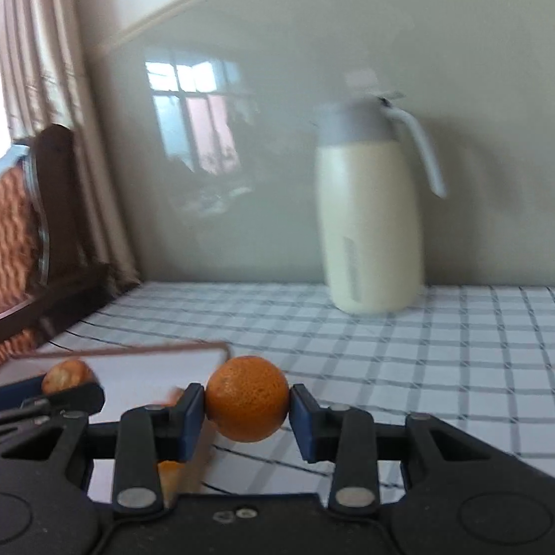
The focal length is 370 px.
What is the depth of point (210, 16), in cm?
50.7
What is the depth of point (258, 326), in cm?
49.6
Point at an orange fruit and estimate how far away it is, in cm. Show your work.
Location: (249, 389)
Edge pixels: (247, 356), (247, 442)
Apparent span = 442 - 356 = 86 px
Actual span: about 3.1 cm
Depth = focal length * actual span / apparent span = 370 * 3.1 / 86 = 13.3 cm
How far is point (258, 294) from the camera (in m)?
0.596
